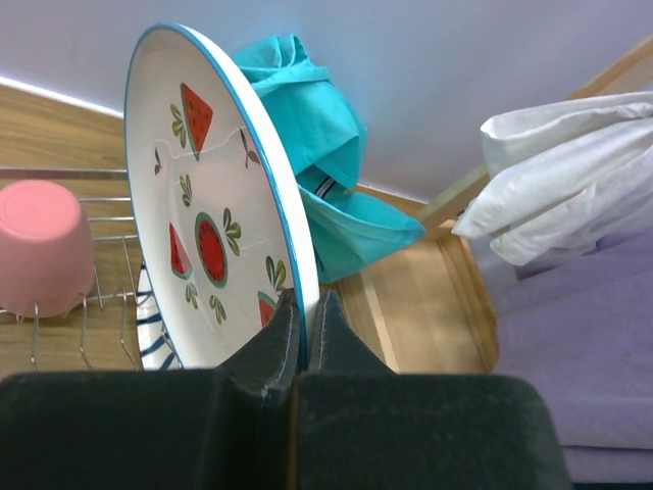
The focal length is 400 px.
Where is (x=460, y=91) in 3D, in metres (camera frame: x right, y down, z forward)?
(0.178, -0.211, 0.540)

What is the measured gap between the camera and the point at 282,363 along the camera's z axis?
8.2 cm

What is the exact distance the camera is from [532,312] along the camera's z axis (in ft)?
1.50

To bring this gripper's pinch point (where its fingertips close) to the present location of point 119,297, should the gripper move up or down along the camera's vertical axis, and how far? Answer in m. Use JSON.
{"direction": "down", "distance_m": 0.031}

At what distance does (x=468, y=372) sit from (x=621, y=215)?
0.32 metres

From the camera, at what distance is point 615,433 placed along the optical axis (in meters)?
0.29

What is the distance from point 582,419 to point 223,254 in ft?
1.01

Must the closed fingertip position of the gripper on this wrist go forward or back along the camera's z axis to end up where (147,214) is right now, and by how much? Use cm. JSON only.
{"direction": "forward", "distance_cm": 11.7}

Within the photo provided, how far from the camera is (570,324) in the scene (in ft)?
1.30

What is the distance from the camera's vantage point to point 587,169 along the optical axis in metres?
0.30

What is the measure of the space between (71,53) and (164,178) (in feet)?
1.02

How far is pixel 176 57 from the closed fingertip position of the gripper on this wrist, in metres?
0.12

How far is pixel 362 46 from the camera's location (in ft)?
1.52

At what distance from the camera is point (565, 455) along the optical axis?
12.63 inches

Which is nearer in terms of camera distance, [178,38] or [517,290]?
[178,38]

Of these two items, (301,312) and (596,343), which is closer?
(301,312)

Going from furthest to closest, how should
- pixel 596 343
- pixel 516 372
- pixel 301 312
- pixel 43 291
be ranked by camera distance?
1. pixel 516 372
2. pixel 596 343
3. pixel 43 291
4. pixel 301 312

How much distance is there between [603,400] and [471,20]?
0.41m

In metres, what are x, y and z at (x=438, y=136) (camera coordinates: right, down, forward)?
(0.166, -0.169, 0.611)

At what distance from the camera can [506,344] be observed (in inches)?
18.29

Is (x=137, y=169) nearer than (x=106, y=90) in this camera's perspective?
Yes

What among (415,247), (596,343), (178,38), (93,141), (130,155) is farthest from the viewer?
(415,247)

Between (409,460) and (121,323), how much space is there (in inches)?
16.63

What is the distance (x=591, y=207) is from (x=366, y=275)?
0.26m

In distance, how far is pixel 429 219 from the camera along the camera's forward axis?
549 millimetres

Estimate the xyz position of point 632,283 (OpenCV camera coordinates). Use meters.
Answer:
(0.280, 0.033, 0.365)

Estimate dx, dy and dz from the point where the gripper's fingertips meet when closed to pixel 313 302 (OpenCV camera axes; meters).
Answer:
(0.001, -0.002, -0.023)
